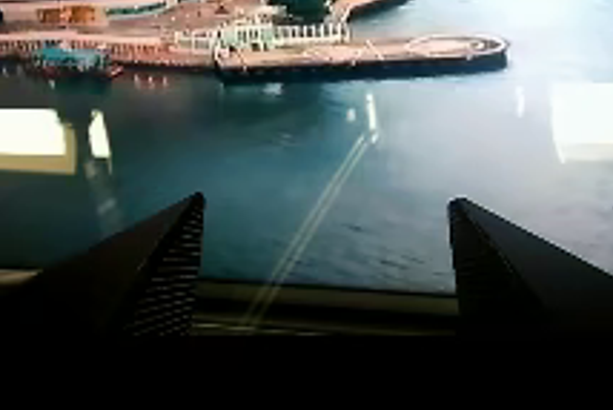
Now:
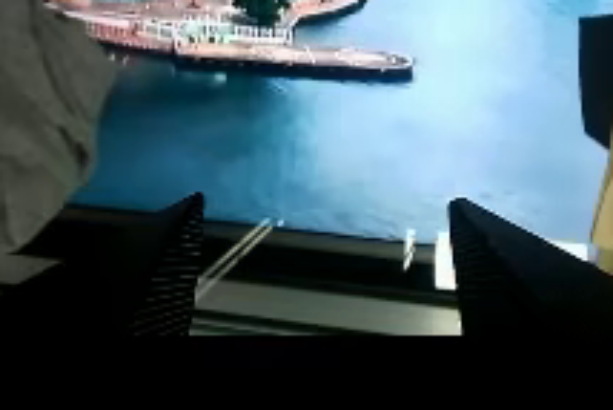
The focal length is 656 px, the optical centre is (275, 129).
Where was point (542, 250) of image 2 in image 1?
on the gripper
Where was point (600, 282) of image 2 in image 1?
on the gripper
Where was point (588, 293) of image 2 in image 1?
on the gripper
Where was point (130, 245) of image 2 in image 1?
on the gripper
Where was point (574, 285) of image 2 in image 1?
on the gripper
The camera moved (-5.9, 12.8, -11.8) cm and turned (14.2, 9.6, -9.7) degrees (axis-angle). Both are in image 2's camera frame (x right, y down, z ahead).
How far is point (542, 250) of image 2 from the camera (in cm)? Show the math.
In image 1: it moves with the camera, so can't triangulate
Depth by eye ≈ 14.1 cm
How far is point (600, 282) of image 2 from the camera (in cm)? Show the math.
In image 1: it moves with the camera, so can't triangulate
Depth by eye ≈ 12.3 cm
